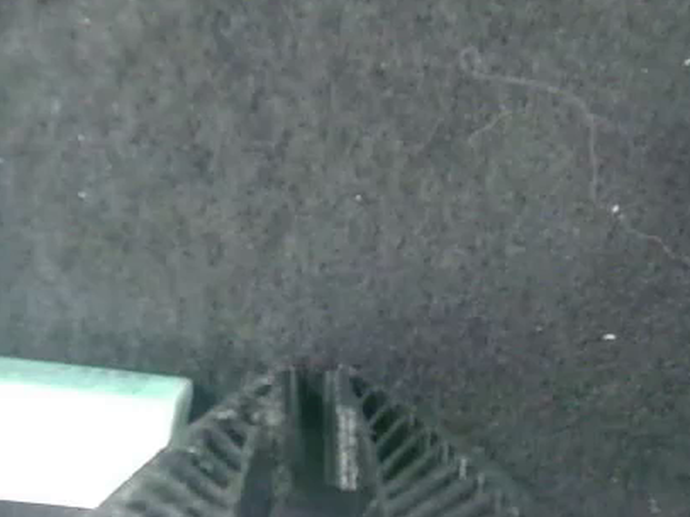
1. What is the distance between the camera and the spot at pixel <633, 361>?
[A] 21.5cm [B] 13.4cm
[B]
2. What is the distance between the camera and the spot at pixel <426, 419>?
[A] 16.6cm [B] 11.4cm
[B]
3. From the camera, how far is the spot at pixel <451, 133>?
[A] 5.8cm [B] 12.8cm
[B]
4. Give the depth of the spot at pixel <656, 211> relative to the camera.
[A] 2.7cm [B] 13.0cm [C] 4.5cm [D] 7.6cm
[B]
5. Is the spot at pixel <9, 160> in excess of 30cm from the lens?
[A] No [B] Yes
[A]
6. distance camera the spot at pixel <143, 73>
[A] 17.9cm [B] 12.7cm
[B]
7. From the camera, how far is the spot at pixel <53, 117>?
[A] 7.9cm [B] 12.9cm [C] 21.0cm [D] 4.8cm
[B]
